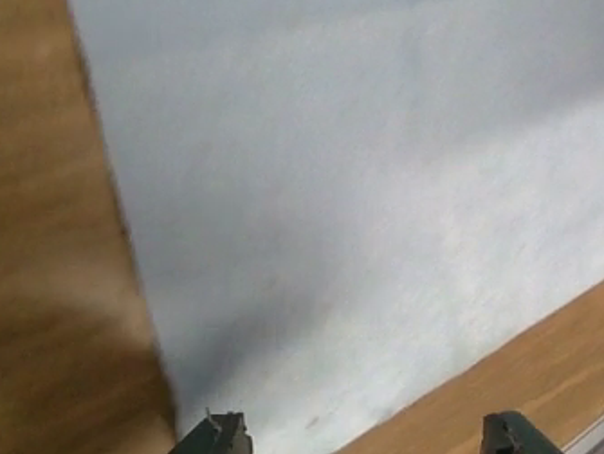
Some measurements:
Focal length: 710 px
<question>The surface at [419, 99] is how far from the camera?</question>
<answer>It's about 0.125 meters away.</answer>
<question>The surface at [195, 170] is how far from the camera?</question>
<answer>It's about 0.104 meters away.</answer>
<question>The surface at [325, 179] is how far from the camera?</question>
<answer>It's about 0.117 meters away.</answer>
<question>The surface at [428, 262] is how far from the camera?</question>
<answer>It's about 0.134 meters away.</answer>
